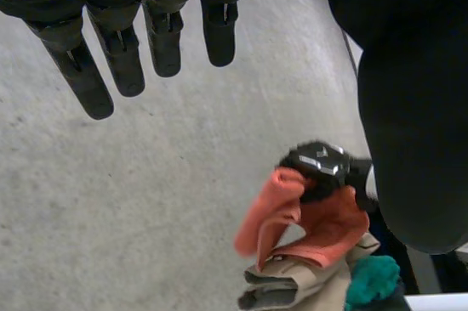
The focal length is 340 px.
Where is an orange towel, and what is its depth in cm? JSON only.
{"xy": [334, 224], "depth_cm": 58.0}
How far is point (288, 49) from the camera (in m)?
1.704
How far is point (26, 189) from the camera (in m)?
0.610
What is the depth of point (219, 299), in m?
0.917
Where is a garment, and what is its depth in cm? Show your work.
Position in the image: (376, 274)
Opposite edges: (360, 259), (376, 299)
Span in pixels = sqrt((376 - 360)^2 + (299 - 259)^2) = 43 px
Real span: about 7.4 cm
Distance from the camera = focal length * real span / span in pixels = 340 * 7.4 / 43 = 58.5 cm
